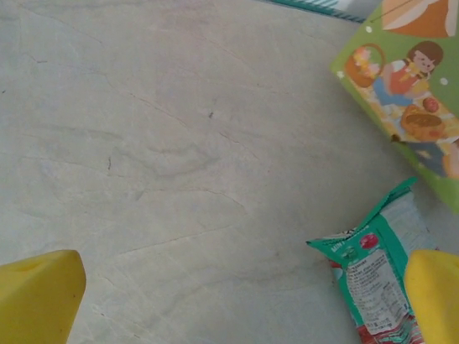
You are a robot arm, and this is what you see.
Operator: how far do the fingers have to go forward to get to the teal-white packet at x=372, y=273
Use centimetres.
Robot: 13.0 cm more.
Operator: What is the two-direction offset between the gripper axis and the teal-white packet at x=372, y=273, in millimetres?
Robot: You'd move 109 mm right and 144 mm down.
